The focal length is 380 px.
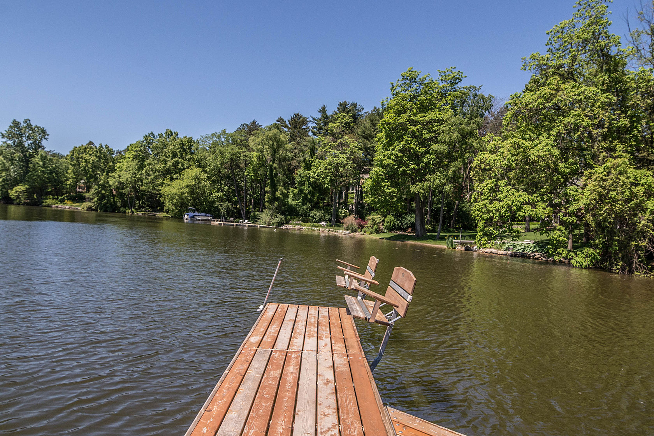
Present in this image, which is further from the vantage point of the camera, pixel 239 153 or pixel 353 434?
pixel 239 153

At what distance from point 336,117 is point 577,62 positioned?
1572 inches

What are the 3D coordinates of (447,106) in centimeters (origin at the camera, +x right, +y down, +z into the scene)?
(1204, -1110, 3781)

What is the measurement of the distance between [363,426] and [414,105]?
38.6m

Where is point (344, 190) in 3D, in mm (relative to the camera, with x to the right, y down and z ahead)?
(2736, -4274, 59781)

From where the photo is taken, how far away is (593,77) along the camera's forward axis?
2403 centimetres

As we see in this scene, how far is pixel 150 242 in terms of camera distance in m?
24.3

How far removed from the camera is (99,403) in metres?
5.03

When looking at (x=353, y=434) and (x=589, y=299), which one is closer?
(x=353, y=434)

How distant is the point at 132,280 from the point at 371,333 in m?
8.45

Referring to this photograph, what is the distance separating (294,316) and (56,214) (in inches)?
2291

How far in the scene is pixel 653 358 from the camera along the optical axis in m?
7.79

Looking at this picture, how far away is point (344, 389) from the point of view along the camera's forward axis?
3730mm

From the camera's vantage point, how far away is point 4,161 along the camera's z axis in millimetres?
79125

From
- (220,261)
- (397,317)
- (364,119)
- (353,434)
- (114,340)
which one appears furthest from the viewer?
(364,119)

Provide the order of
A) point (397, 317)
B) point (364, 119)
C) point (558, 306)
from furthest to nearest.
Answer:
1. point (364, 119)
2. point (558, 306)
3. point (397, 317)

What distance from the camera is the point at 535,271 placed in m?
19.5

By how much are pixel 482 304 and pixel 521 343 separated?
352cm

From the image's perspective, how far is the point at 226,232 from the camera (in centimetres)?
3756

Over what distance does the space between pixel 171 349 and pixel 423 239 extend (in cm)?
3248

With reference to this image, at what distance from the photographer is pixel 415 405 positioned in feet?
17.5

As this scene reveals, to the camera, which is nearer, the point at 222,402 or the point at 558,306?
the point at 222,402

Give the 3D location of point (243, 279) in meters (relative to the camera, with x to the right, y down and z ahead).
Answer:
(-3.07, 2.26, 13.87)
